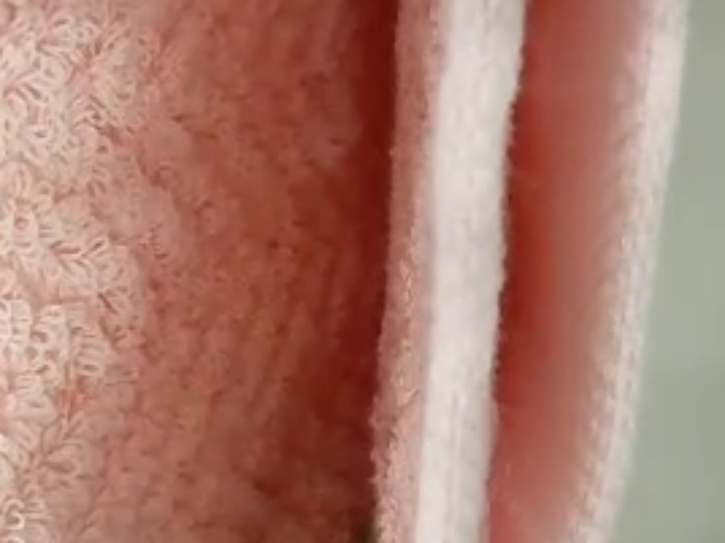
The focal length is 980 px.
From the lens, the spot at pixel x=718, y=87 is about 42.9 cm away.
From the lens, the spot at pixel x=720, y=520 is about 46.7 cm away.
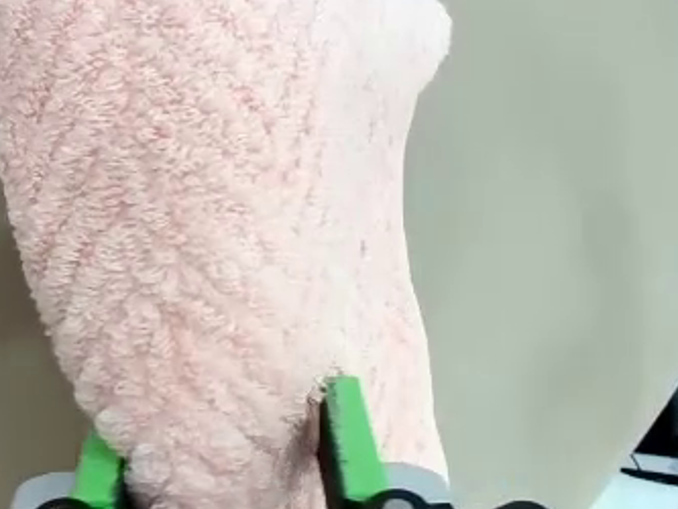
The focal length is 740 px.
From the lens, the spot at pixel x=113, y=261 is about 11.8 cm away.
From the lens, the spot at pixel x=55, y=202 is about 11.5 cm away.
